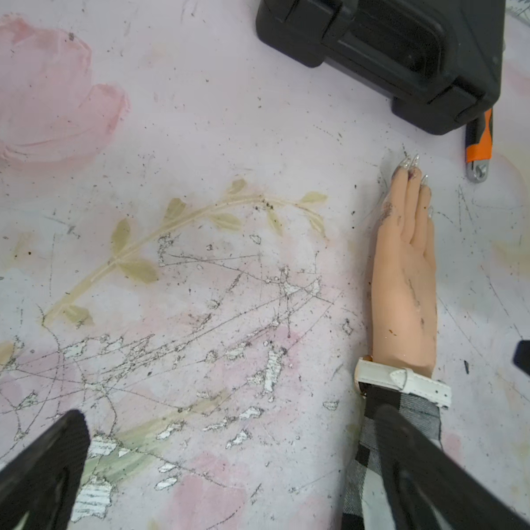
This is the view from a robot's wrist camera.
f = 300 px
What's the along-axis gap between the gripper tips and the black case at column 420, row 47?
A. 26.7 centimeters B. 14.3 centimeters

A. 26.7 centimeters

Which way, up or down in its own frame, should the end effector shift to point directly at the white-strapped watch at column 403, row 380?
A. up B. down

B. down

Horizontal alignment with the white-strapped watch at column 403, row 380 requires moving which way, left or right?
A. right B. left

A. right

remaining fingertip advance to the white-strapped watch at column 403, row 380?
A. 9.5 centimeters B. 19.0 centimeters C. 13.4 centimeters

A. 9.5 centimeters

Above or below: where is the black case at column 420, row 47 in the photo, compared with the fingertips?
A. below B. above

B. above

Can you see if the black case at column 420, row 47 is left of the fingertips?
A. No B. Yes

A. No

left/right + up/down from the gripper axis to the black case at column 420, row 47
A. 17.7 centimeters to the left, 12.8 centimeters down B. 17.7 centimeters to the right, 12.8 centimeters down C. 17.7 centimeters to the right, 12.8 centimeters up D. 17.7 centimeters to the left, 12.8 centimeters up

C. 17.7 centimeters to the right, 12.8 centimeters up

